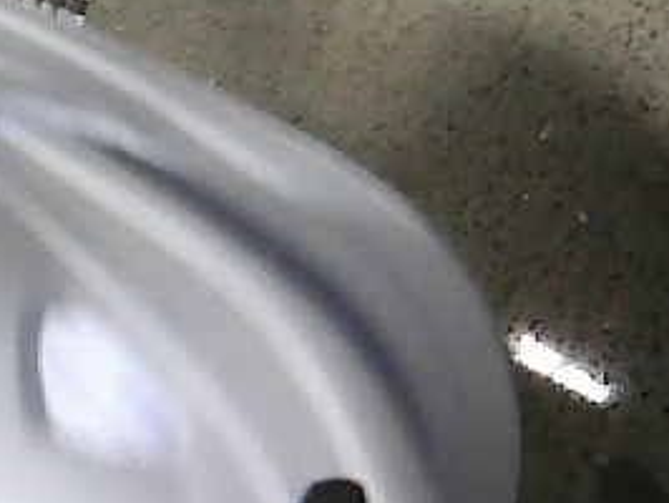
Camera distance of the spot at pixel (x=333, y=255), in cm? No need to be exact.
About 19 centimetres from the camera.

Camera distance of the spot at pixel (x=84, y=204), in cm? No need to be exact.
About 21 centimetres from the camera.

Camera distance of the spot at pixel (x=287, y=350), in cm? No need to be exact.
About 18 centimetres from the camera.

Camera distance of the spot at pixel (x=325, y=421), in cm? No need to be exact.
About 17 centimetres from the camera.

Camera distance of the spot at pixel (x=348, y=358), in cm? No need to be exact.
About 18 centimetres from the camera.

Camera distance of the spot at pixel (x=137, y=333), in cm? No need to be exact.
About 19 centimetres from the camera.

